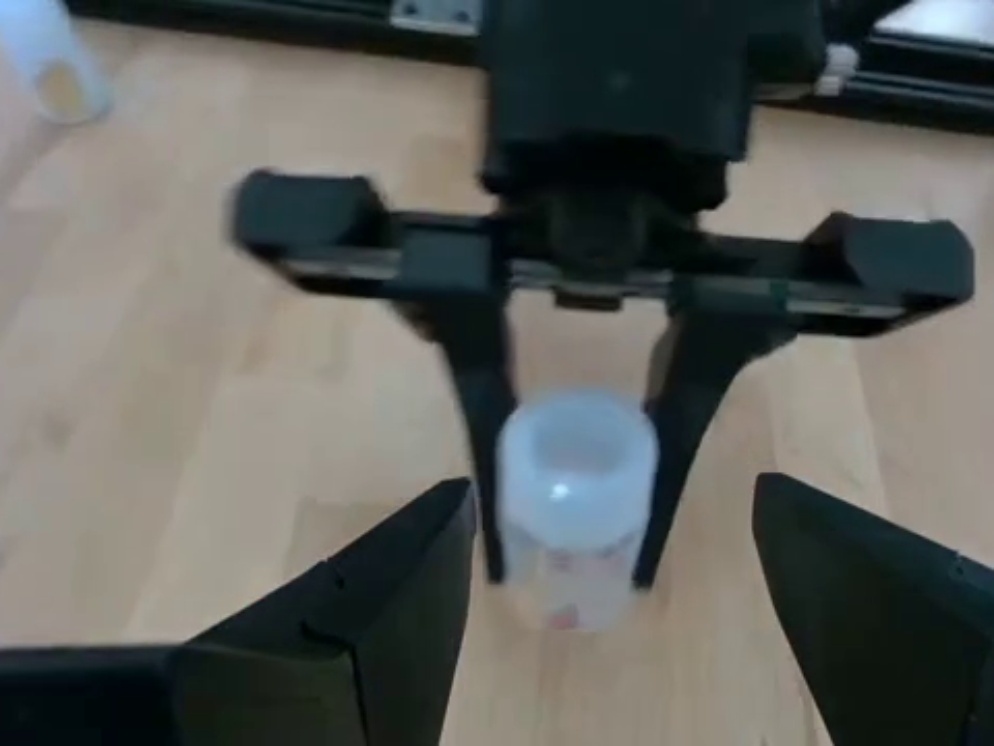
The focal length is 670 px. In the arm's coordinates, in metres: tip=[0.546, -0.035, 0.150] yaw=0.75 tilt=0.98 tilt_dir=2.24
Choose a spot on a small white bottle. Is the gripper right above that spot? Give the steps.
Small white bottle: at (578, 446)
Spot straight below the gripper: (534, 687)
Offset right in the image ≈ -0.002 m
Offset up in the image ≈ 0.025 m
Image right, in the arm's axes = (cos(yaw), sin(yaw)) = (cos(0.75), sin(0.75)) = (0.732, 0.682)
Image up, in the arm's axes = (-sin(yaw), cos(yaw)) = (-0.682, 0.732)
Move = offset right * image right + offset up * image up = -0.002 * (0.732, 0.682) + 0.025 * (-0.682, 0.732) = (-0.019, 0.017) m
Goal = tip + move = (0.546, -0.035) + (-0.019, 0.017) = (0.527, -0.018) m
Length of the move = sqrt((-0.019)^2 + 0.017^2) = 0.025 m
Lined up (within 0.02 m)? 0.025 >= 0.02, so no
